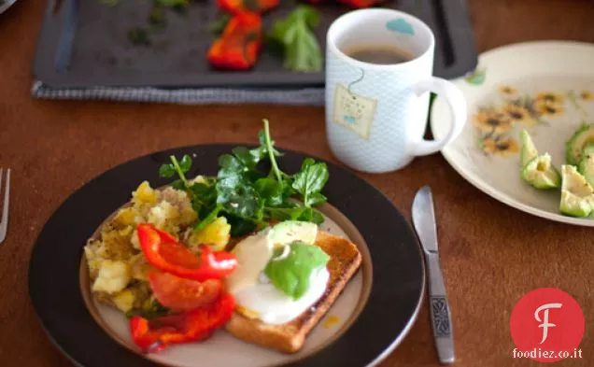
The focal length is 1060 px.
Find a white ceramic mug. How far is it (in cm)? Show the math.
Pixel: (384, 92)
Edges: (376, 8), (389, 169)
Size in pixels = sqrt((389 - 376)^2 + (169 - 8)^2) = 162 px
Actual size: about 12.7 cm
Distance = focal length * actual size / size in pixels = 1060 * 12.7 / 162 = 83.1 cm
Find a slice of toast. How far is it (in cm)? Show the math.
Pixel: (313, 314)
Edges: (257, 344), (357, 249)
Size in pixels = sqrt((357 - 257)^2 + (344 - 249)^2) = 138 px
Actual size: about 9.1 cm
Distance = focal length * actual size / size in pixels = 1060 * 9.1 / 138 = 69.9 cm
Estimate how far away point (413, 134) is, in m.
0.84
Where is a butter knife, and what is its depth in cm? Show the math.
Pixel: (434, 274)
Edges: (421, 188), (447, 363)
Size in pixels = sqrt((447 - 421)^2 + (363 - 188)^2) = 177 px
Actual size: about 12.7 cm
Distance = focal length * actual size / size in pixels = 1060 * 12.7 / 177 = 76.1 cm
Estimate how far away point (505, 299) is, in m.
0.76
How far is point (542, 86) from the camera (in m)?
0.95
